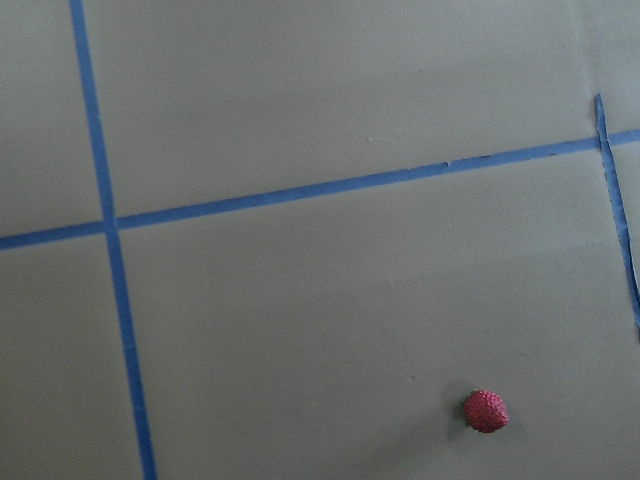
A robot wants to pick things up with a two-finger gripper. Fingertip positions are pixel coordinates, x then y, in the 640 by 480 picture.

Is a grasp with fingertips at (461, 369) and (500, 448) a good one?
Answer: Yes

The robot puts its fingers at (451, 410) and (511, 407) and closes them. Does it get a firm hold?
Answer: Yes

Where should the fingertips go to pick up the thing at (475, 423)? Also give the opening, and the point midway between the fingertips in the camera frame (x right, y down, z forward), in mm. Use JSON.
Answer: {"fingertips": [[462, 437], [499, 380]], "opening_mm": 52, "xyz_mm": [124, 129, 360]}

